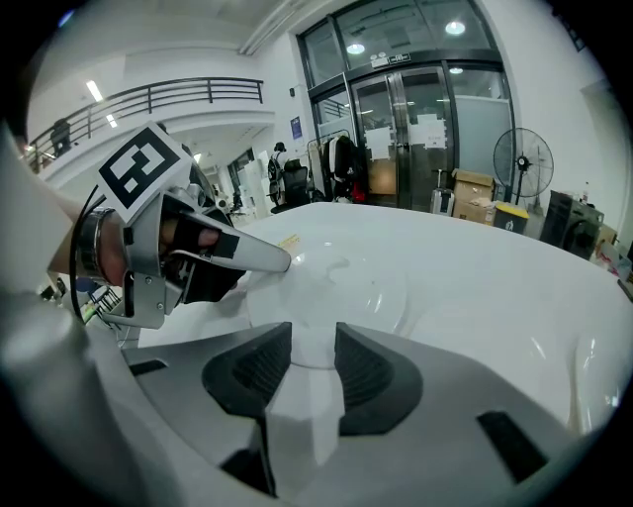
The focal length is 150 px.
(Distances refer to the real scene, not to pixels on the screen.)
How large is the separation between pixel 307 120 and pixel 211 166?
12.869 ft

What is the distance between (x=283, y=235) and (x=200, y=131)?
3.797 metres

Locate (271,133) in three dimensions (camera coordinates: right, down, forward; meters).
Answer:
(-1.135, -2.990, 3.163)

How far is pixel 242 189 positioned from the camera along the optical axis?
4.916 meters

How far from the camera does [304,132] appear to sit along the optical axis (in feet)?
8.639

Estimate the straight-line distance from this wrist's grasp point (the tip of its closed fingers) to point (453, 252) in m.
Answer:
0.233

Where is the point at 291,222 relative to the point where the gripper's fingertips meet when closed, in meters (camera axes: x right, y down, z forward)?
(-0.064, -0.134, 0.316)

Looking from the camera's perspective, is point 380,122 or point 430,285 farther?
point 380,122

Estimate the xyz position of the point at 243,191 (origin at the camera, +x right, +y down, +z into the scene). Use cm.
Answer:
(-263.1, -214.6, 494.9)

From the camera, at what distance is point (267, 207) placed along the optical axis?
4.127m

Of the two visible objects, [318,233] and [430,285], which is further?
[318,233]

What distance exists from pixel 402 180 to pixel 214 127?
151.51 inches

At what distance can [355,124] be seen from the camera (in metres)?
2.196

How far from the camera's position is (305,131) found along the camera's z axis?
2609mm

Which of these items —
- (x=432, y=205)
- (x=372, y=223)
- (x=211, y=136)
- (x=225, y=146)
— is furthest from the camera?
(x=225, y=146)

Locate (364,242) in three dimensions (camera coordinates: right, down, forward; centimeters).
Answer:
(8.3, -1.4, 25.1)

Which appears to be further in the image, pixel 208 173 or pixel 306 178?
pixel 208 173

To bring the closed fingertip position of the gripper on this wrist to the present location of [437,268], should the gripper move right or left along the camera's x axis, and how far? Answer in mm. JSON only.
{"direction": "right", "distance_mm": 163}

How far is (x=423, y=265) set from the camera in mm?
172

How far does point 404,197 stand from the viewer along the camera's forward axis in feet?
7.748

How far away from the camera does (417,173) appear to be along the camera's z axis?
2010 millimetres

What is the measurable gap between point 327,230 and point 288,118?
376.8cm

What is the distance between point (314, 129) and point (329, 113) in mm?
471

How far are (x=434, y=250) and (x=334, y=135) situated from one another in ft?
9.601

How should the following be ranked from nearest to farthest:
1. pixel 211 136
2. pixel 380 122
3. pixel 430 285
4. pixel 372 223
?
pixel 430 285 → pixel 372 223 → pixel 380 122 → pixel 211 136

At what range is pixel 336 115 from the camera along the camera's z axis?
235.5 centimetres
